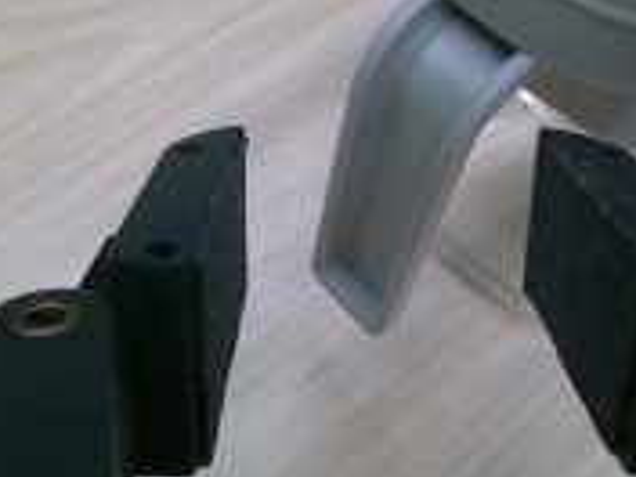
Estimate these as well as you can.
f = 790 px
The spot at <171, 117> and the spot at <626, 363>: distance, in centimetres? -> ~16.5 centimetres
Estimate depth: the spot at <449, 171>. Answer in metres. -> 0.130 metres, roughly.
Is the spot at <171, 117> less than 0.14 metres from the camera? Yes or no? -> no
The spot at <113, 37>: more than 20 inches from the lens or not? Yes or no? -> no
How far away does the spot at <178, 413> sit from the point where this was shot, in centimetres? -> 8.5 centimetres or so.
